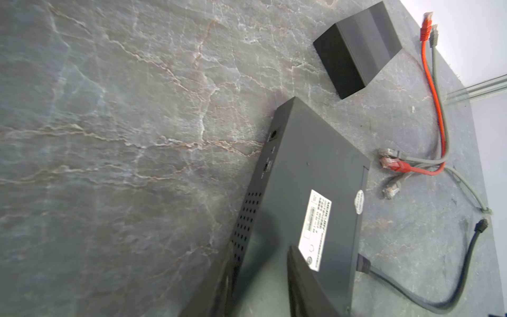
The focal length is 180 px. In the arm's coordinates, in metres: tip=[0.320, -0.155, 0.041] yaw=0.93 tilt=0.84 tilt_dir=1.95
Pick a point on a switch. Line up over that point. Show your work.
Switch: pixel (301, 164)
Spot straight below the gripper: (252, 257)
Error right in the picture ≈ 0.038 m
Error up in the picture ≈ 0.051 m
Picture right, in the arm's axes = (cos(yaw), sin(yaw)) = (cos(0.93), sin(0.93)) = (0.598, 0.802)
Picture up, in the arm's axes = (-sin(yaw), cos(yaw)) = (-0.802, 0.598)
Move = error right * picture right + error up * picture up = 0.038 * (0.598, 0.802) + 0.051 * (-0.802, 0.598) = (-0.018, 0.061) m
Target = tip + move = (0.320, -0.155) + (-0.018, 0.061) = (0.302, -0.094) m
Length of the move = sqrt((-0.018)^2 + 0.061^2) = 0.064 m
Lined up before the move (within 0.02 m)? 0.064 >= 0.02, so no
